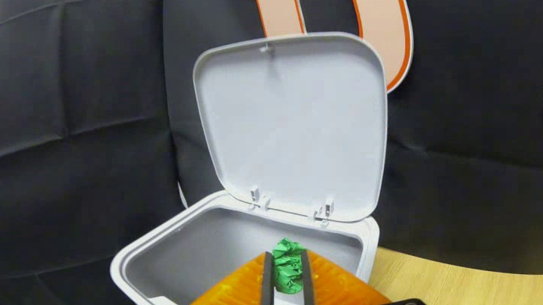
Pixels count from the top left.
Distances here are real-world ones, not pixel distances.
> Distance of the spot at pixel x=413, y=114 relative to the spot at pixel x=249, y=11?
Best guess: 33.6 cm.
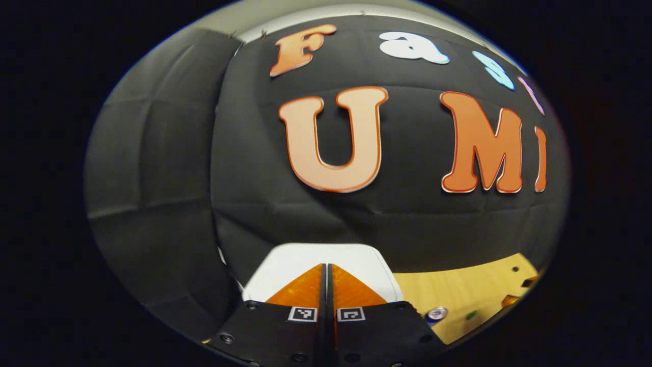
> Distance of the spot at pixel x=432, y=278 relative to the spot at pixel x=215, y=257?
Best guess: 91.8 cm.
